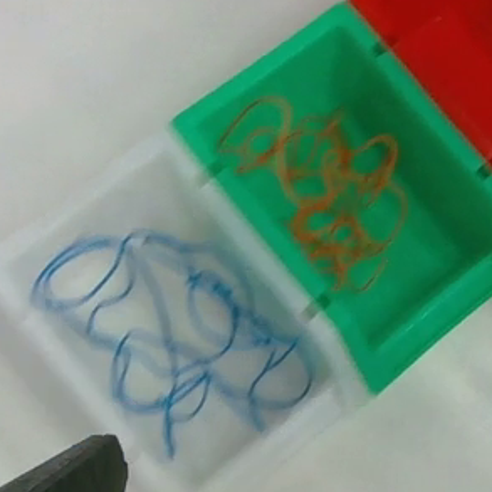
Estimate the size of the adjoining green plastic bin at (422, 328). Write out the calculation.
Actual size ≈ 18.1 cm
Edges: (264, 57), (461, 318)
Size in the image = sqrt((461 - 264)^2 + (318 - 57)^2) = 327 px
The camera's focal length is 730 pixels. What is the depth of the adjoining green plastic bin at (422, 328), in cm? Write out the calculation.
Distance = focal length * actual size / size in the image = 730 * 18.1 / 327 = 40.4 cm
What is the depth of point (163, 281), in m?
0.438
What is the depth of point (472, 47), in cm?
48.5
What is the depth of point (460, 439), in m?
0.449
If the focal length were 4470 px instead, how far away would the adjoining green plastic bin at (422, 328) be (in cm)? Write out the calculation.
Distance = focal length * actual size / size in the image = 4470 * 18.1 / 327 = 247.4 cm
